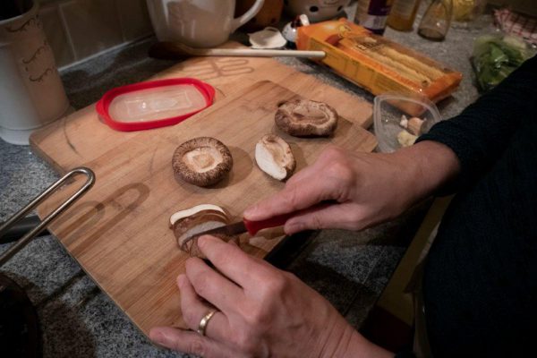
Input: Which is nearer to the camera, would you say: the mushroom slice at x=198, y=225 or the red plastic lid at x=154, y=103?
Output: mushroom slice
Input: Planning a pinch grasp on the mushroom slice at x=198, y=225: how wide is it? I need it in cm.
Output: 5.4
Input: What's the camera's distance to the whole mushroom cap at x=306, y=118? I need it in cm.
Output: 59.1
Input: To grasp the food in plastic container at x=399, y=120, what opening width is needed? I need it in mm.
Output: 84
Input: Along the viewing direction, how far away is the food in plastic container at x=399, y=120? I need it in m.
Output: 0.655
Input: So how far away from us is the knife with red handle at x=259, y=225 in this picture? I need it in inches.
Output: 18.3
